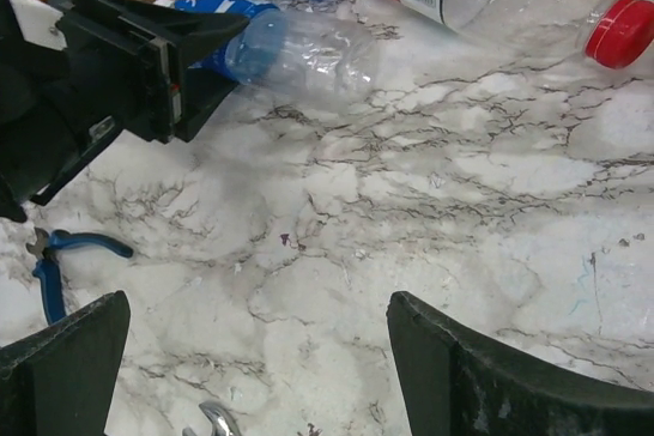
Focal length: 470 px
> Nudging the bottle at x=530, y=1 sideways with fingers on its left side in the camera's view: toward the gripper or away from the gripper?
away from the gripper
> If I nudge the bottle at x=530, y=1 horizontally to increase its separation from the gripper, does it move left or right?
right
